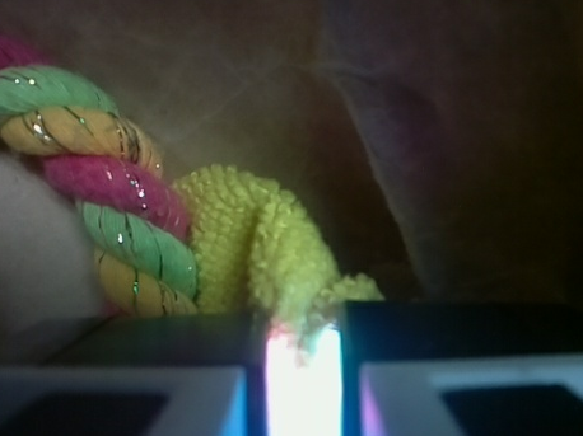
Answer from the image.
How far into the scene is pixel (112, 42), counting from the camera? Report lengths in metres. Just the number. 0.072
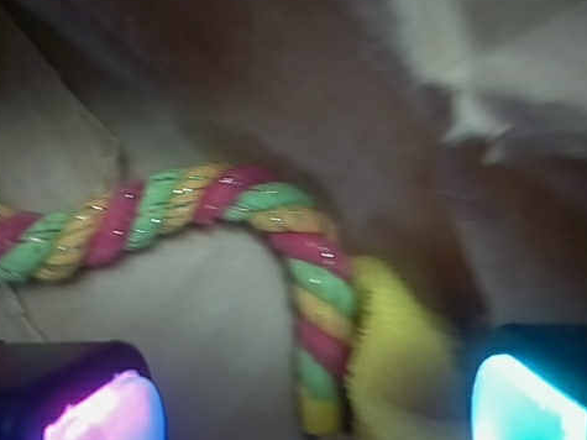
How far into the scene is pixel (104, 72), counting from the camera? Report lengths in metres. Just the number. 0.125
